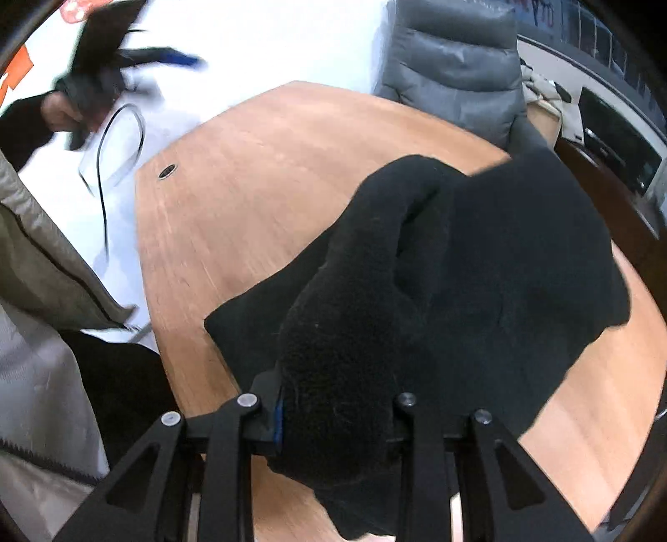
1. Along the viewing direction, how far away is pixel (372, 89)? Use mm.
1058
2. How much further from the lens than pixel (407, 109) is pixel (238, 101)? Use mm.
234
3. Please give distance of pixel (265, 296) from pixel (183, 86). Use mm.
881
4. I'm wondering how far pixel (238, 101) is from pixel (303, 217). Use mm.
774
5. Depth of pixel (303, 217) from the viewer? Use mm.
413
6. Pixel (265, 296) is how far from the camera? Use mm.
312
